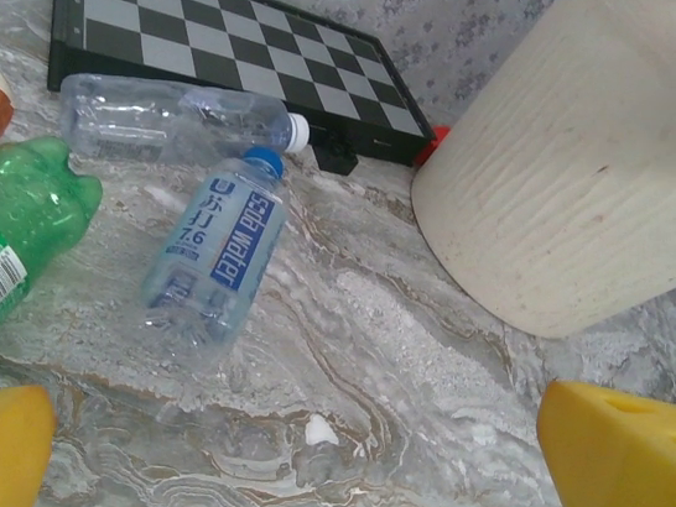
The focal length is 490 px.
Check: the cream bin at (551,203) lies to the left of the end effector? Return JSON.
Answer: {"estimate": false}
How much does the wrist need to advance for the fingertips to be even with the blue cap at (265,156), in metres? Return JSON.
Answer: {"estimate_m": 0.265}
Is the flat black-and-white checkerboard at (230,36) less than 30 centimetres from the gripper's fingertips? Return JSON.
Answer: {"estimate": false}
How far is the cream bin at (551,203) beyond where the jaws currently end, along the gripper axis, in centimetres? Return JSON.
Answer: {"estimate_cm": 26.3}
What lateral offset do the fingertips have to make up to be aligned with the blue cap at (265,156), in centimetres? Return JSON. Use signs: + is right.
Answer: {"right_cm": -1.9}
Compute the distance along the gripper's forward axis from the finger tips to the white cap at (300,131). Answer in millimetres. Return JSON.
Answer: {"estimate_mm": 315}
